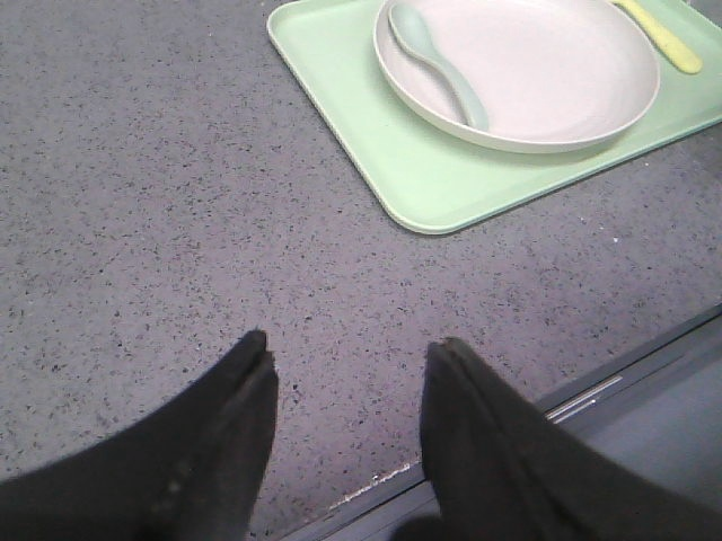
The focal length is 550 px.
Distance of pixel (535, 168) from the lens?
39.6 centimetres.

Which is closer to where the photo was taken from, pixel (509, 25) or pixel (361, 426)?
Pixel (361, 426).

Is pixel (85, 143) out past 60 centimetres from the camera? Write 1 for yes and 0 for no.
0

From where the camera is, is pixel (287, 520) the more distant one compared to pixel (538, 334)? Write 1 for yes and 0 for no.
0

